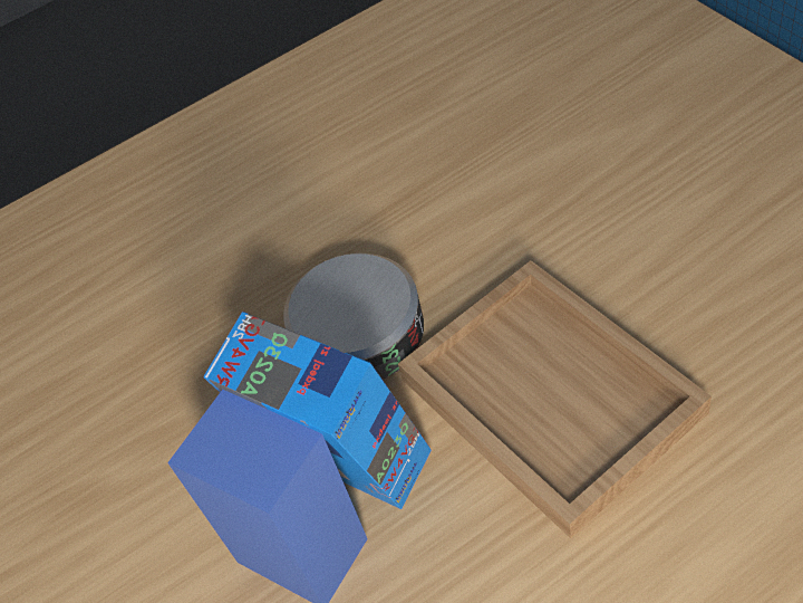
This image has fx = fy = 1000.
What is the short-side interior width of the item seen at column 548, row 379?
0.095 m
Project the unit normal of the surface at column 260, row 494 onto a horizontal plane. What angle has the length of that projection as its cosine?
90 degrees
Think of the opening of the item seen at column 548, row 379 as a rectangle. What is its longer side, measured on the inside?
0.128 m
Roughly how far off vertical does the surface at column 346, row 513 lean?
0 degrees
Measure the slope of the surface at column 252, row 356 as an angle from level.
12 degrees
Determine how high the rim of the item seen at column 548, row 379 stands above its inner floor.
0.010 m
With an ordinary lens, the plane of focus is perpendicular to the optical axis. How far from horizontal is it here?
39 degrees
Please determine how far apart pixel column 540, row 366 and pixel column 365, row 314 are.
0.110 m
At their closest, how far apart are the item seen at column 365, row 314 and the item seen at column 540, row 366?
0.005 m
